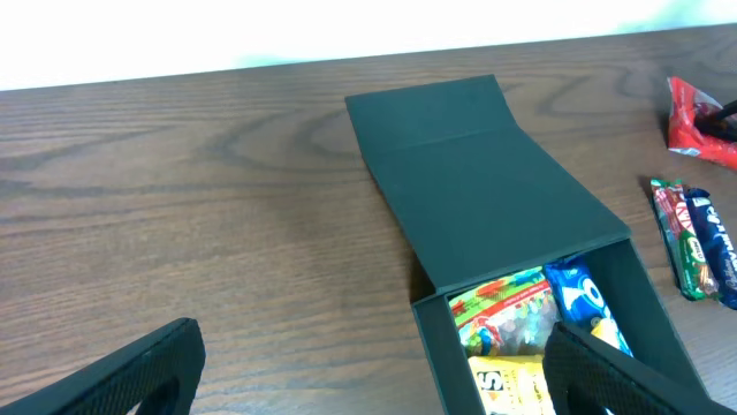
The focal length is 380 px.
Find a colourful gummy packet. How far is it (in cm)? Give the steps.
Location: (697, 283)
Edges: (663, 181), (702, 297)
Size in the image = √((702 − 663)² + (297 − 181)²) = 122 px
True size ≈ 13.5 cm
Distance = focal length × true size / size in the image = 380 × 13.5 / 122 = 42.0 cm
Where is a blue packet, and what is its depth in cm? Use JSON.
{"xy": [712, 236], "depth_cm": 42.1}
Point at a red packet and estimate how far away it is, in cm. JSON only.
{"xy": [694, 105], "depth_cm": 48.7}
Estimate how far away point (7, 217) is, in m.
0.329
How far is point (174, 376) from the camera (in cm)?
8.3
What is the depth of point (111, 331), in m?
0.313
